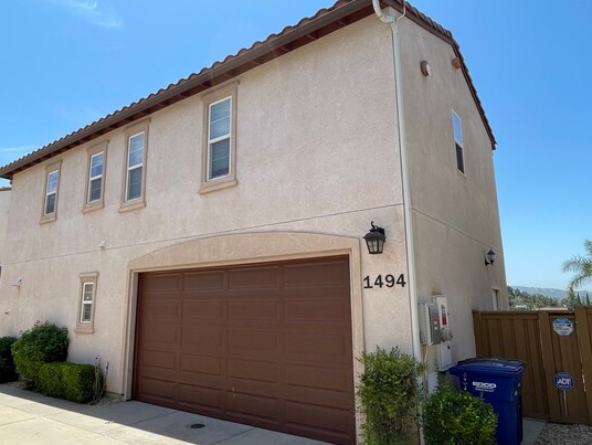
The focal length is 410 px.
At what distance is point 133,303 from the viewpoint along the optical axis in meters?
9.52

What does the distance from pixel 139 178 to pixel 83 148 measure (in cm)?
295

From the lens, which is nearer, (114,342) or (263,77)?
(263,77)

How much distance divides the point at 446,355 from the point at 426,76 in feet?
15.9

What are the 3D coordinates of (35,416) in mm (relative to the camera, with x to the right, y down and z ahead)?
(-5122, 3827, 7837)

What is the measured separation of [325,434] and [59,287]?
8.92 meters

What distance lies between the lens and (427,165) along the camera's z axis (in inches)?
276

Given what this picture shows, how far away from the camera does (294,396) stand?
6.77 meters

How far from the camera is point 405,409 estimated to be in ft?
16.9

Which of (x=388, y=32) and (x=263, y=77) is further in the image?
(x=263, y=77)

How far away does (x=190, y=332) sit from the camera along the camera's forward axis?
852 centimetres

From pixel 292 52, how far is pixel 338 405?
6.14 m

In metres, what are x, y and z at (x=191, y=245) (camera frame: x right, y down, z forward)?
(-2.17, 0.48, 8.43)

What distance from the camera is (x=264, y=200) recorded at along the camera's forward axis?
296 inches

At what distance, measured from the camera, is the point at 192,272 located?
8711 millimetres

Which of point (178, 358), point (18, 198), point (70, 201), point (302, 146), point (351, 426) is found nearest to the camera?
point (351, 426)

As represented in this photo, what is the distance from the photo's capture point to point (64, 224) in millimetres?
11749

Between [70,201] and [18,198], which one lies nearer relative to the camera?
[70,201]

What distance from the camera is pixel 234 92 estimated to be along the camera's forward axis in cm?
840

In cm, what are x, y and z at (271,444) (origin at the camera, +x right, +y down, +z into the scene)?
(-39, 340, 629)

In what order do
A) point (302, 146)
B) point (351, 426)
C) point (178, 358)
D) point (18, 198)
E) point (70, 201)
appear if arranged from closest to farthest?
point (351, 426) < point (302, 146) < point (178, 358) < point (70, 201) < point (18, 198)

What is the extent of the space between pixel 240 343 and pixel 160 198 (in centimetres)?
389

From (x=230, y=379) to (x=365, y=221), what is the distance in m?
4.00
